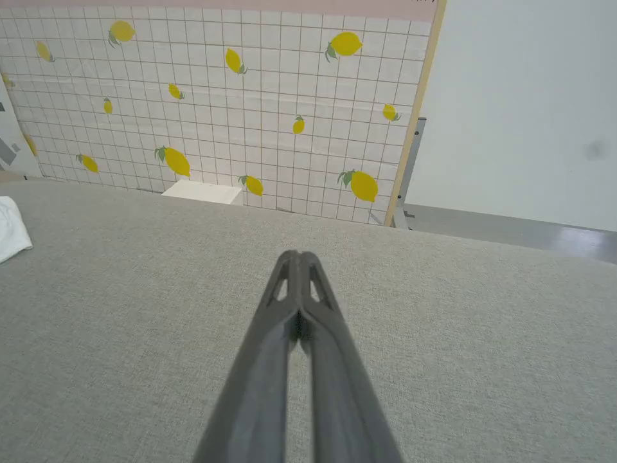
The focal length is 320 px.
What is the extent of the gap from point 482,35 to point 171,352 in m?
1.036

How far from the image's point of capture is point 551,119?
3.056 ft

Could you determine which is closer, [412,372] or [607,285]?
[412,372]

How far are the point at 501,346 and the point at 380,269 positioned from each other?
129 mm

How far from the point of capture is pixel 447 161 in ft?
3.415

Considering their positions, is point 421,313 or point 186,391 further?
point 421,313

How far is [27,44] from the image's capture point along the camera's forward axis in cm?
84.7

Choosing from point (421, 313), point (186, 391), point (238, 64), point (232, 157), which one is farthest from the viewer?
point (232, 157)

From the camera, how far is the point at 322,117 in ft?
2.786

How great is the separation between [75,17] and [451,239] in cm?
108.3

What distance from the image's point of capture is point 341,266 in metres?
0.353

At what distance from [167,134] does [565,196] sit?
1.269m

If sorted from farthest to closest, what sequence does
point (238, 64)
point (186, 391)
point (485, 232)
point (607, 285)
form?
point (485, 232) > point (238, 64) > point (607, 285) > point (186, 391)

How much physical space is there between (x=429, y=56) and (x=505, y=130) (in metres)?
0.391

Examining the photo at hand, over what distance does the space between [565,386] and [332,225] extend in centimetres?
27.8

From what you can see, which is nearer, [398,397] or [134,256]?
[398,397]

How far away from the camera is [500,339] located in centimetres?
29.4

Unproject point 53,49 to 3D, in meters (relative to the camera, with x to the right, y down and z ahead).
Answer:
(-0.746, -0.535, 0.850)

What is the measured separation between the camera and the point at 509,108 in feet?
3.062

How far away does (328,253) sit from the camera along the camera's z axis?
0.373 m

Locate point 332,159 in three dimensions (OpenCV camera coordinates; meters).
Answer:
(0.068, -0.203, 0.908)

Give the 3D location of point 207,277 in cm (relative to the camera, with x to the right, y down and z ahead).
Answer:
(-10.3, 4.7, 31.6)

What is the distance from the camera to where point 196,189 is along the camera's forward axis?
3.212ft
